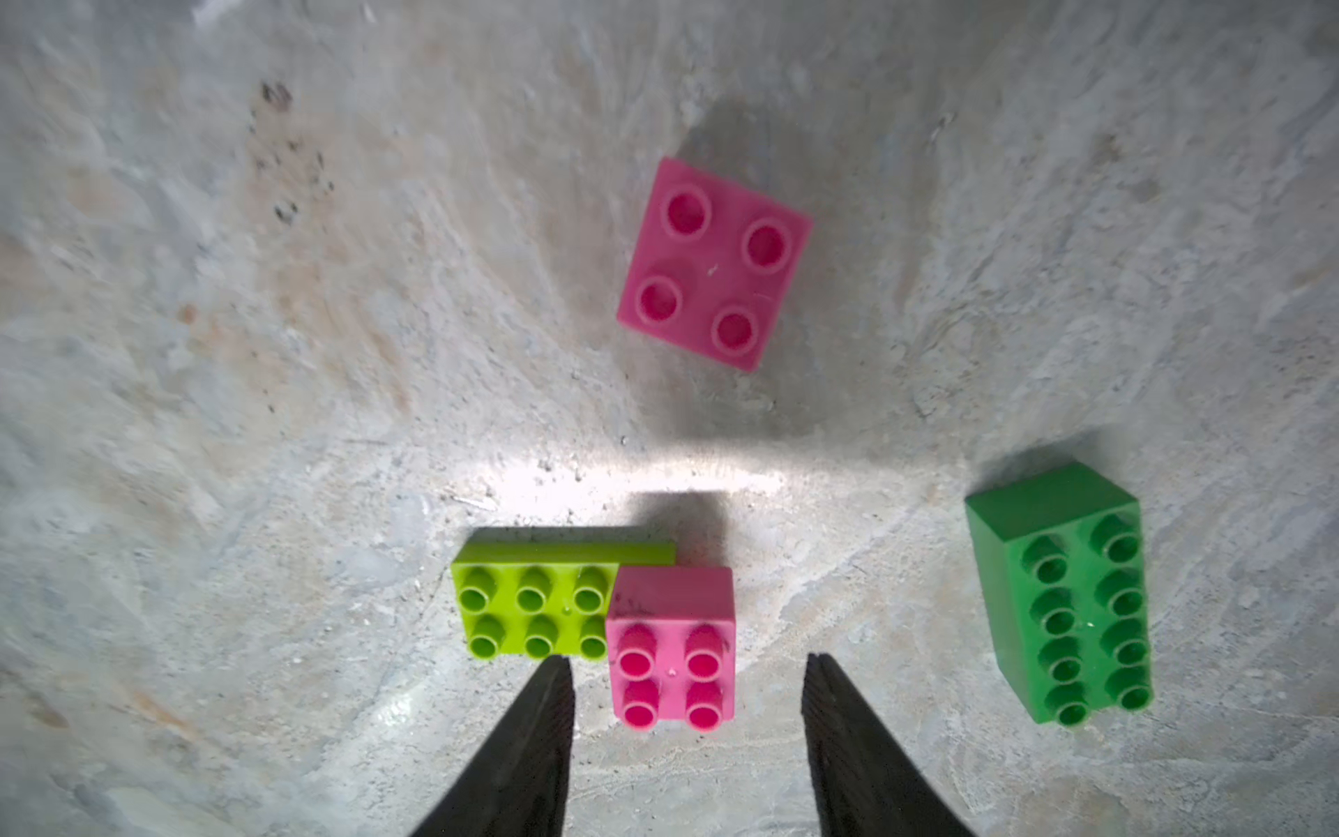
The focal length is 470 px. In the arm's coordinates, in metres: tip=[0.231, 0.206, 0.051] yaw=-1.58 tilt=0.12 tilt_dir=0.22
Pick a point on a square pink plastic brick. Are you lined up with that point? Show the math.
Square pink plastic brick: pixel (722, 242)
Going straight down, the gripper lands at: (687, 598)
Error right in the image ≈ 0.006 m
Error up in the image ≈ 0.078 m
Image right, in the arm's axes = (cos(yaw), sin(yaw)) = (cos(-1.58), sin(-1.58)) = (-0.009, -1.000)
Image up, in the arm's axes = (-sin(yaw), cos(yaw)) = (1.000, -0.009)
Move = error right · image right + error up · image up = 0.006 · (-0.009, -1.000) + 0.078 · (1.000, -0.009) = (0.078, -0.007) m
Target = tip + move = (0.231, 0.206) + (0.078, -0.007) = (0.309, 0.199) m
Length of the move = √(0.078² + (-0.007)²) = 0.078 m
Lined up (within 0.02 m)? 0.078 ≥ 0.02, so no
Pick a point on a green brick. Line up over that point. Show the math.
Green brick: pixel (1057, 533)
Going straight down, the gripper lands at: (687, 598)
Error right in the image ≈ 0.091 m
Error up in the image ≈ 0.016 m
Image right, in the arm's axes = (cos(yaw), sin(yaw)) = (cos(-1.58), sin(-1.58)) = (-0.009, -1.000)
Image up, in the arm's axes = (-sin(yaw), cos(yaw)) = (1.000, -0.009)
Move = error right · image right + error up · image up = 0.091 · (-0.009, -1.000) + 0.016 · (1.000, -0.009) = (0.015, -0.091) m
Target = tip + move = (0.231, 0.206) + (0.015, -0.091) = (0.246, 0.115) m
Length of the move = √(0.015² + (-0.091)²) = 0.092 m
Already lined up (within 0.02 m)? 0.092 ≥ 0.02, so no
